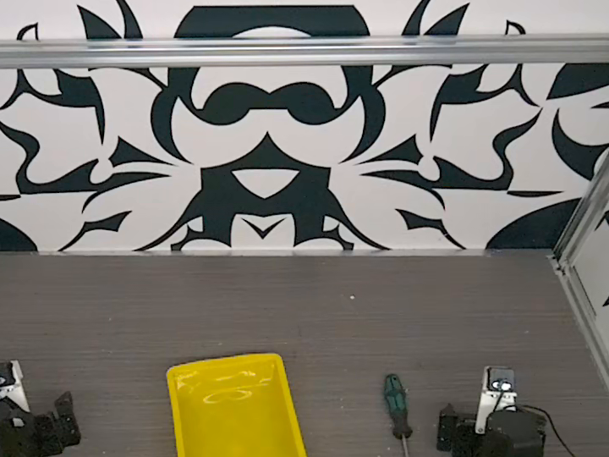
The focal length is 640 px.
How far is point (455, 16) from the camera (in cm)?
93.4
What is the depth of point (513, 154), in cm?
112.1
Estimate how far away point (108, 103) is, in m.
1.039
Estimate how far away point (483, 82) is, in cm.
101.7
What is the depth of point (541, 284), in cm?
123.2
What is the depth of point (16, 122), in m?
1.060
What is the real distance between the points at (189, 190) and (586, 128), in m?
0.683
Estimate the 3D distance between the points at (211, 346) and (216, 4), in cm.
53.3
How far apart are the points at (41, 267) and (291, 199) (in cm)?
51.0
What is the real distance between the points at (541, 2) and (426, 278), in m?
0.498
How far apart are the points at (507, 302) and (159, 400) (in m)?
0.685
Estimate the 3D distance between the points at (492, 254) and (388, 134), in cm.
35.3
